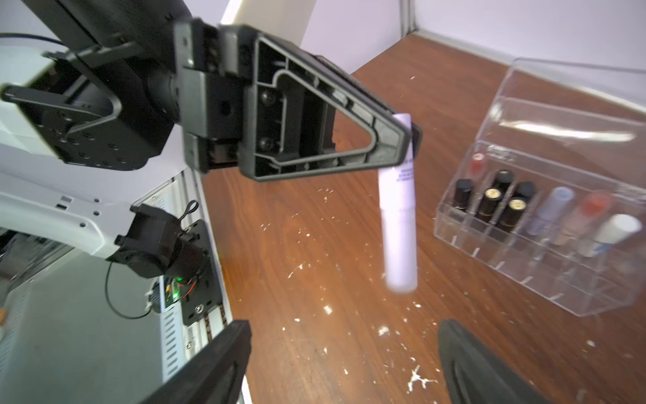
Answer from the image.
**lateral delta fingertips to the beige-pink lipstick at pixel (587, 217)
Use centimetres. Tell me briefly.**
27.0 cm to the right or so.

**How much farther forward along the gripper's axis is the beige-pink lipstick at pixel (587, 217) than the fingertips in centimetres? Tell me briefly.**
Close to 14.8 cm.

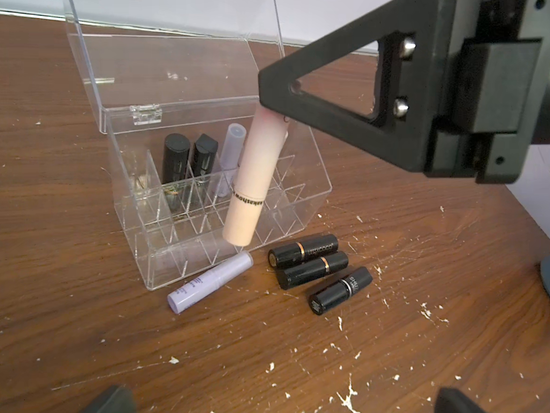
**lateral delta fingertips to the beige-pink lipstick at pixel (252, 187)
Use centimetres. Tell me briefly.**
1.5 cm to the left or so.

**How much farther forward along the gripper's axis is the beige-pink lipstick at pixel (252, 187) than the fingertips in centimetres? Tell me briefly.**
Close to 9.7 cm.

